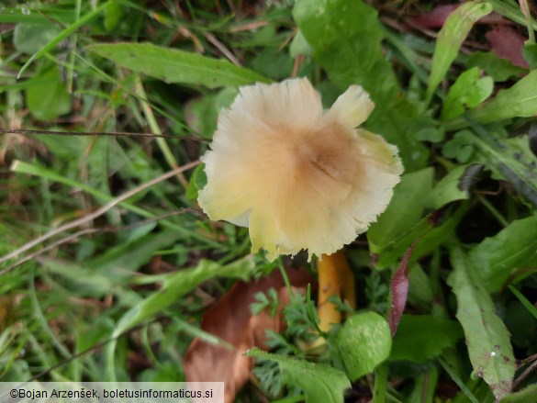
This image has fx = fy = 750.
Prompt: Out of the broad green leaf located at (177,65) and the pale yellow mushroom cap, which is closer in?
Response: The pale yellow mushroom cap is nearer.

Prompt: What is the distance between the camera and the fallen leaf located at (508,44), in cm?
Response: I'd say 22.1 cm.

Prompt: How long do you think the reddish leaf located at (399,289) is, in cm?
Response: My estimate is 2.6 cm.

